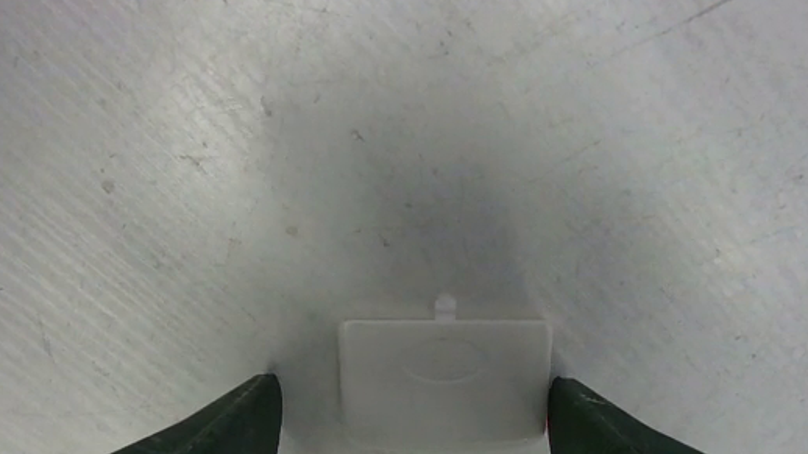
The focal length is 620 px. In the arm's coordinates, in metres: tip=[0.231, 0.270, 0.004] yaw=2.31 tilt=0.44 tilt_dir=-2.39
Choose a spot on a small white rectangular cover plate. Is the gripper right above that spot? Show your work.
Small white rectangular cover plate: pixel (425, 384)
Spot straight below the gripper: (412, 385)
Offset right in the picture ≈ 0.004 m
Offset up in the picture ≈ -0.001 m
Picture right, in the arm's axes = (cos(yaw), sin(yaw)) = (cos(2.31), sin(2.31)) = (-0.674, 0.739)
Picture up, in the arm's axes = (-sin(yaw), cos(yaw)) = (-0.739, -0.674)
Move = offset right × picture right + offset up × picture up = 0.004 × (-0.674, 0.739) + (-0.001) × (-0.739, -0.674) = (-0.002, 0.004) m
Target = tip + move = (0.231, 0.270) + (-0.002, 0.004) = (0.229, 0.274) m
Length of the move = √((-0.002)² + 0.004²) = 0.004 m
Lined up (within 0.02 m)? 0.004 < 0.02, so yes
